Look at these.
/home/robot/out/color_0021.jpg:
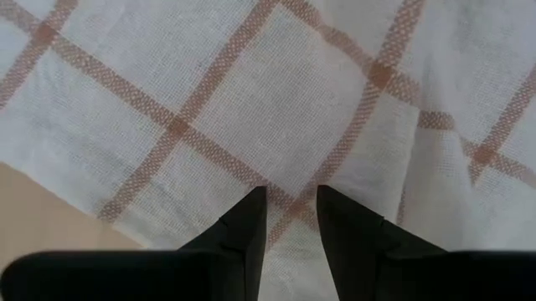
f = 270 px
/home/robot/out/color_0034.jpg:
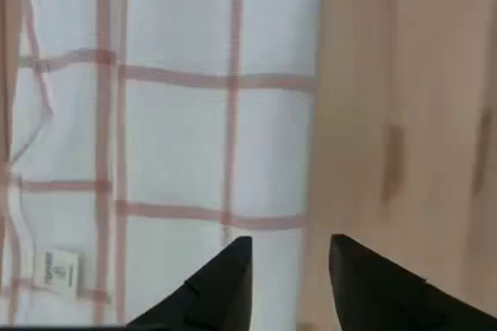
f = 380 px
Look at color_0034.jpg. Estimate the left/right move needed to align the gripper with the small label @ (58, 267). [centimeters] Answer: left by 13
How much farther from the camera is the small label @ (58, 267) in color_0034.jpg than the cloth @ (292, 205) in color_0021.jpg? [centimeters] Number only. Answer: 11
